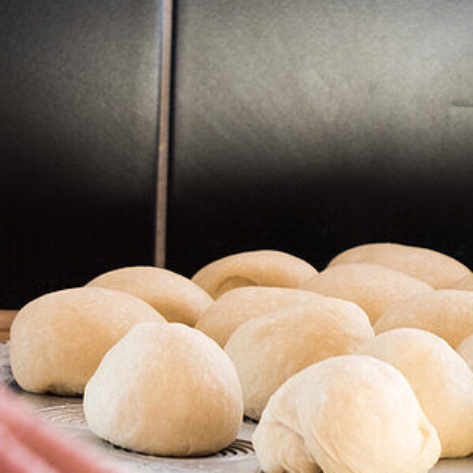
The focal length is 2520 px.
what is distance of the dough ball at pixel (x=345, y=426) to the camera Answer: 854mm
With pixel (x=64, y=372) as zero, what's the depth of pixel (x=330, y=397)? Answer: -203mm
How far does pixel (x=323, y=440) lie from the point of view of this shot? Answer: 860mm
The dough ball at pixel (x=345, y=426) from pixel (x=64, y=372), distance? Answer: 227mm
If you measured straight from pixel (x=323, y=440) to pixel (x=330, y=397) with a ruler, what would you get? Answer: 15mm
